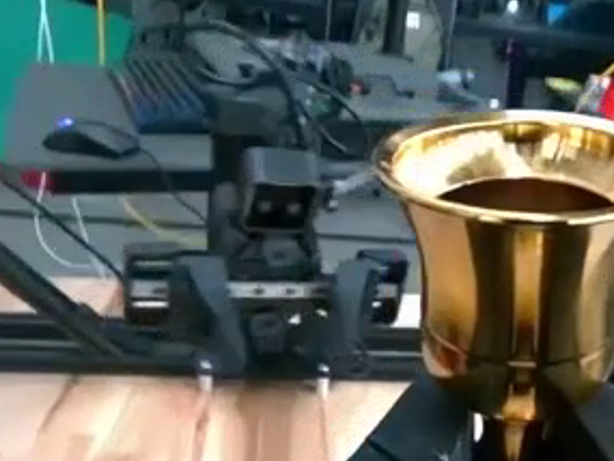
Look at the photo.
[INFO] the gold candle holder seen at (531,248) compared to the point at (350,313), nearer: The gold candle holder seen at (531,248).
[INFO] distance camera to the point at (14,151): 1.038 metres.
[INFO] the point at (531,31) camera range: 3.565 metres.
[INFO] farther of the point at (274,423) and the point at (72,26): The point at (72,26).
[INFO] the point at (350,313) to the point at (72,26) straight line: 3.297 metres.
[INFO] measured distance the point at (371,63) to the gold candle holder seen at (531,248): 1.510 metres.
[INFO] estimated depth of the point at (401,438): 0.073 metres.
